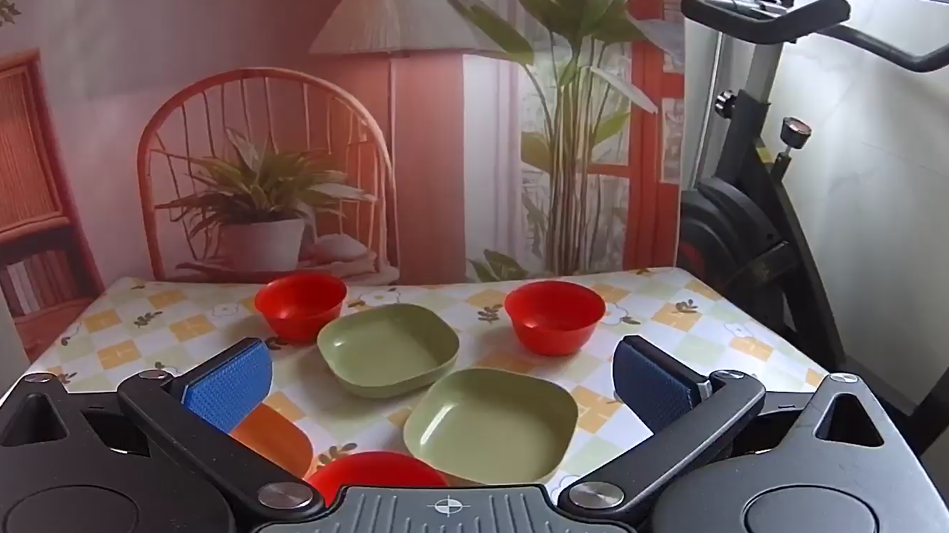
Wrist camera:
Question: Horizontally in the photo, is the path from the green plate located at 389,349 to the red bowl located at 558,305 to the right or to the left? Answer in JSON.
Answer: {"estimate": "right"}

Question: Quick one: the red bowl located at 558,305 narrower than 260 mm? Answer in JSON.
Answer: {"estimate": true}

